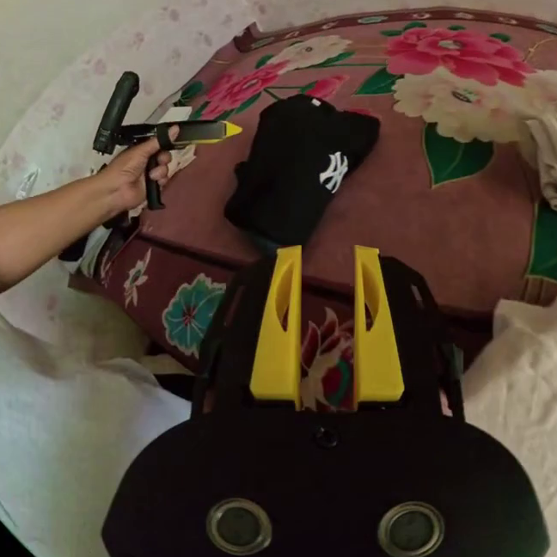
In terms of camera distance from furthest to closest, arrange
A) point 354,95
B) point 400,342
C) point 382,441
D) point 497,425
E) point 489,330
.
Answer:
point 354,95, point 489,330, point 497,425, point 400,342, point 382,441

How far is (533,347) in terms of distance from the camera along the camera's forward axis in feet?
0.413

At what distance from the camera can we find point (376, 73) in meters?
0.501

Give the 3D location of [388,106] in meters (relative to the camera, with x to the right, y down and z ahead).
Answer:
(0.238, -0.392, 0.421)

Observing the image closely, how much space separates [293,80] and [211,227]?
2.084ft

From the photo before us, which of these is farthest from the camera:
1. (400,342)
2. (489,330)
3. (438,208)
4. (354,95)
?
(354,95)

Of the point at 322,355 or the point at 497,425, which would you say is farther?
the point at 322,355

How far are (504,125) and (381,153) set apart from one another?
0.272m

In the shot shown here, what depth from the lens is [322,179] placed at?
13.18 inches

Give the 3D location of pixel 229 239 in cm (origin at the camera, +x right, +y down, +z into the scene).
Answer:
(-9.5, -7.3, 45.5)

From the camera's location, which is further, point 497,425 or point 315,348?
point 315,348

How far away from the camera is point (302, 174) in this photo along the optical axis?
330 mm

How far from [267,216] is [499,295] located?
0.324m

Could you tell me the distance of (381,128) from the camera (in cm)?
40.1

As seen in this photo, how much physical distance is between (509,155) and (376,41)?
0.819 meters

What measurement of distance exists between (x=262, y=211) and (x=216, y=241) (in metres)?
0.162

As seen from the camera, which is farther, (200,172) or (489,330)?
(200,172)

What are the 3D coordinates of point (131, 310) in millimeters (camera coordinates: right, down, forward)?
(-347, 80, 524)

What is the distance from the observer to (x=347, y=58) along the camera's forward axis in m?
0.616

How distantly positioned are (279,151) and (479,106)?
0.451 m

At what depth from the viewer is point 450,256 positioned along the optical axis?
253 millimetres

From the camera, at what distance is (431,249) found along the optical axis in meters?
0.270

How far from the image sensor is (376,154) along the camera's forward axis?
0.378 m
